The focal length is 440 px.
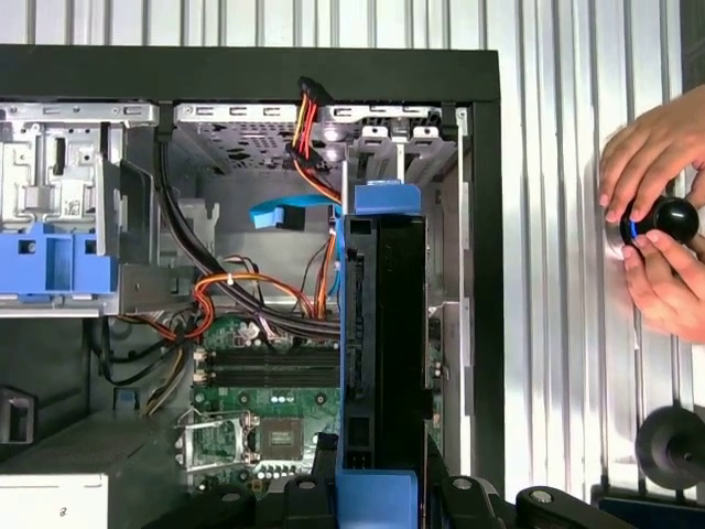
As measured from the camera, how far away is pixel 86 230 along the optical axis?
0.28 metres

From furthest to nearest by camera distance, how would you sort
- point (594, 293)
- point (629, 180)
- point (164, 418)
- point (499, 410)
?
point (594, 293)
point (629, 180)
point (164, 418)
point (499, 410)

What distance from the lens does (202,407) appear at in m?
0.42

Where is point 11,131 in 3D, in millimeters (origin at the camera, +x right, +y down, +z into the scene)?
(-228, -92, 288)

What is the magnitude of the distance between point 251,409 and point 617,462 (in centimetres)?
38.4

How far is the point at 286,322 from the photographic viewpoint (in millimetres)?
369

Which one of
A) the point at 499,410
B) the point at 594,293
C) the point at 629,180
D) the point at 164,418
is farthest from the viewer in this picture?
the point at 594,293

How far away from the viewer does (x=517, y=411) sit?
0.45 meters

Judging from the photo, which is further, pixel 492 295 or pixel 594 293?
pixel 594 293

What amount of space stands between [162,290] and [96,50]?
0.576ft

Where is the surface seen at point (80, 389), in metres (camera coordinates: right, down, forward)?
(-0.264, 0.117, 0.420)

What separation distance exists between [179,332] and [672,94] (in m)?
0.56

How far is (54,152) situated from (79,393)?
9.68 inches

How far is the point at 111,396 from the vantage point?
434 millimetres

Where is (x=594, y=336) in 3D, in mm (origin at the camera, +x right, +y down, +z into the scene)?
(256, 71, 458)

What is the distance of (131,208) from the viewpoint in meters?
0.30

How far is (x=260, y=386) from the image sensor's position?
42.2 cm

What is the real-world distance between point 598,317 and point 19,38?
0.67 metres

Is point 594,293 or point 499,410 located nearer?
point 499,410

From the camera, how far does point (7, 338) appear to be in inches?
12.11

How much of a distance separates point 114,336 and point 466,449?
0.35m

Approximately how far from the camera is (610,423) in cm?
45.4
